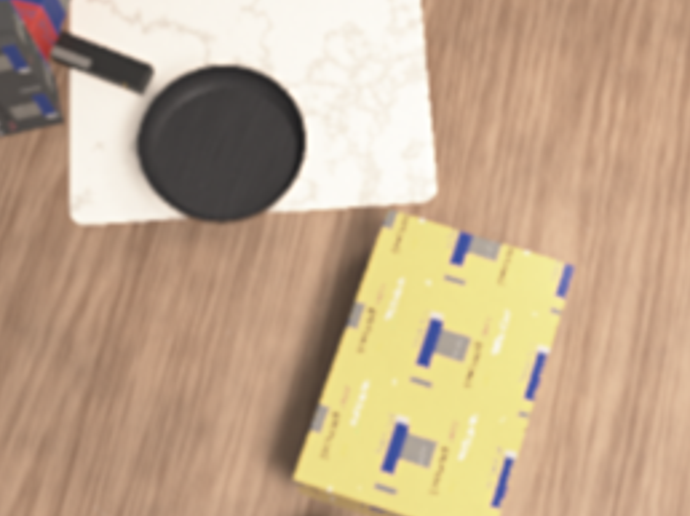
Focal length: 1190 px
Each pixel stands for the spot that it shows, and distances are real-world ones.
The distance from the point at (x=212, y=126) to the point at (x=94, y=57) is 0.100 m.
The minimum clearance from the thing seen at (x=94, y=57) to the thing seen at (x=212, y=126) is 0.019 m.
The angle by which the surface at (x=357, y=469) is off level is 0 deg.
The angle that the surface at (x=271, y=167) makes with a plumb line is 90 deg.
